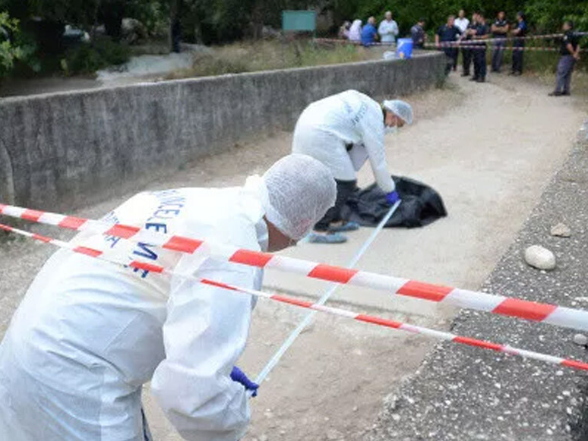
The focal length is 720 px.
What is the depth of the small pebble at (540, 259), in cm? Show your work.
Edge pixels: (524, 250), (556, 265)
Actual size ~ 15.8 cm
Size in the image = sqrt((556 - 524)**2 + (265 - 250)**2) = 35 px
Depth = focal length * actual size / size in the image = 720 * 15.8 / 35 = 325.0 cm
